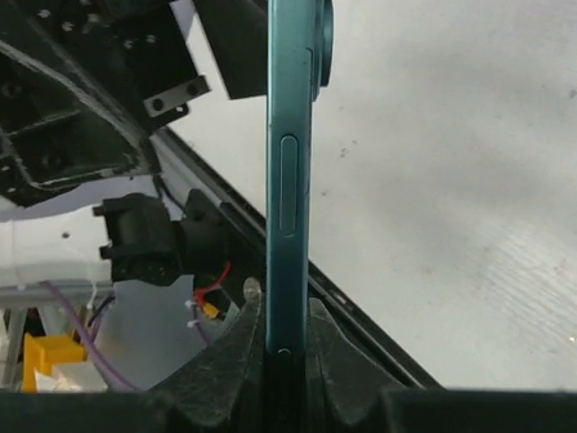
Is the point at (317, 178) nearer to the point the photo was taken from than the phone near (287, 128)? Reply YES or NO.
NO

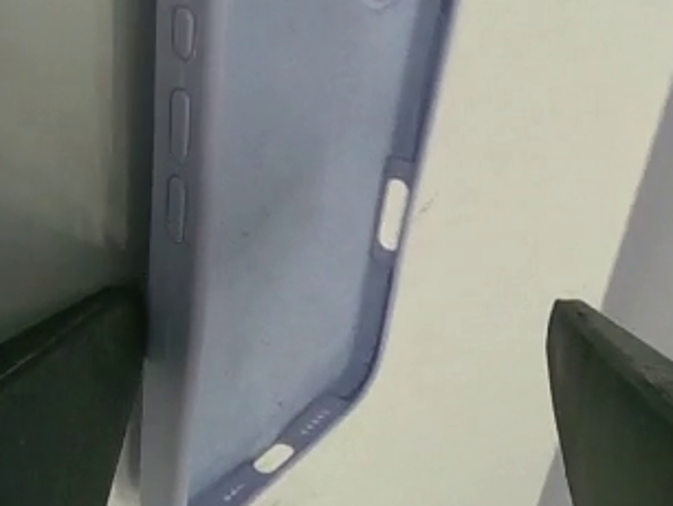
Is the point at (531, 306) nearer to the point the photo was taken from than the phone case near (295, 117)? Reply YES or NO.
NO

